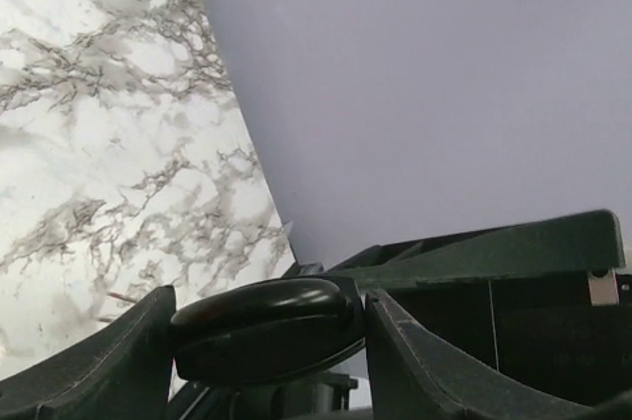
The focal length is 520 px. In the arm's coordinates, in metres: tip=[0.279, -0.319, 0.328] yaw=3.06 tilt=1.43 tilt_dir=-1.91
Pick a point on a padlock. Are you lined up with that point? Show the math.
Padlock: at (266, 330)
Spot straight below the gripper: (272, 298)
Offset right in the image: about -0.014 m
Offset up in the image: about -0.012 m
Image right, in the arm's axes = (cos(yaw), sin(yaw)) = (cos(3.06), sin(3.06)) = (-0.997, 0.082)
Image up, in the arm's axes = (-sin(yaw), cos(yaw)) = (-0.082, -0.997)
Move = offset right * image right + offset up * image up = -0.014 * (-0.997, 0.082) + (-0.012) * (-0.082, -0.997) = (0.015, 0.011) m
Goal = tip + move = (0.279, -0.319) + (0.015, 0.011) = (0.294, -0.308) m
Distance to move = sqrt(0.015^2 + 0.011^2) = 0.019 m
Lined up (within 0.02 m)? 0.019 < 0.02, so yes
